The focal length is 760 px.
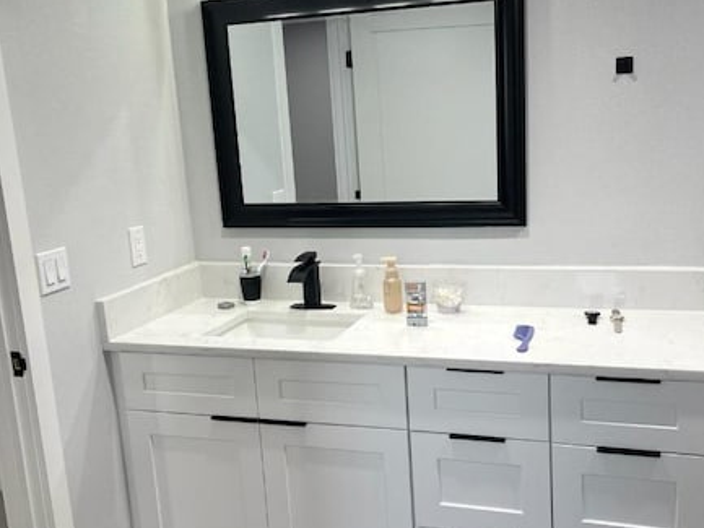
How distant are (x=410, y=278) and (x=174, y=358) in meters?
0.81

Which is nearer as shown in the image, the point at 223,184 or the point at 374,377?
the point at 374,377

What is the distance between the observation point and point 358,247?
2608 mm

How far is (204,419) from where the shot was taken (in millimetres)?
2290

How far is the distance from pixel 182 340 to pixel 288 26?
108 cm

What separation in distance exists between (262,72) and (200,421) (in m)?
1.17

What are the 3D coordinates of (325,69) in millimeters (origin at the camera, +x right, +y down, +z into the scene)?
(-85, -644, 2512)

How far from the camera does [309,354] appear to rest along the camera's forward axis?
2.12 metres

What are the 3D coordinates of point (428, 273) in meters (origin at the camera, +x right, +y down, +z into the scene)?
(0.26, 0.03, 2.52)

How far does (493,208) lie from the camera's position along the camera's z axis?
241 centimetres

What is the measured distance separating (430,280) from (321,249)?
403 mm

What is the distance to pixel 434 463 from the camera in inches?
81.3

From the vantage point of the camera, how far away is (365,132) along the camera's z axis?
8.21 ft

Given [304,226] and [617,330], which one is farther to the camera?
[304,226]

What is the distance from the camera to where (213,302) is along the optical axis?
2.74 m

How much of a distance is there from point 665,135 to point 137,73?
165 centimetres

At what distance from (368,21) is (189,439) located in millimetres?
1418

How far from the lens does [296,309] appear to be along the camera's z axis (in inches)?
102

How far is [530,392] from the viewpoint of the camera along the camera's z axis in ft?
6.37

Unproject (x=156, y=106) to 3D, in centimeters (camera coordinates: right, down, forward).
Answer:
(-65, -53, 256)
